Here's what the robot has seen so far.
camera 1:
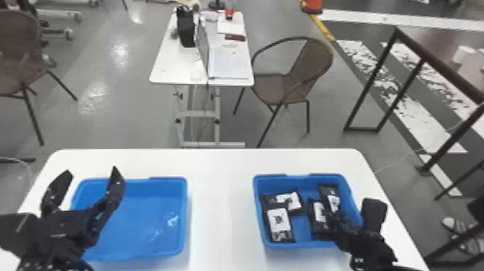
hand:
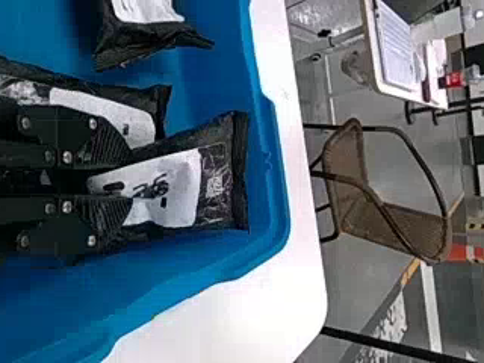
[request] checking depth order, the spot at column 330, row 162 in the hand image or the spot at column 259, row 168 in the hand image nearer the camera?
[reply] The spot at column 259, row 168 in the hand image
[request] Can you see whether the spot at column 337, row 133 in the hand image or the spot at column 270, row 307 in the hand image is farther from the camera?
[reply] The spot at column 337, row 133 in the hand image
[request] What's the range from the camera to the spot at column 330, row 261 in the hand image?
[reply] Approx. 2.23 metres
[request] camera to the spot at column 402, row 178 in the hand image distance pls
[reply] Approx. 3.82 metres
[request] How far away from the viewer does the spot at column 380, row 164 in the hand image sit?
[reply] Approx. 3.25 metres
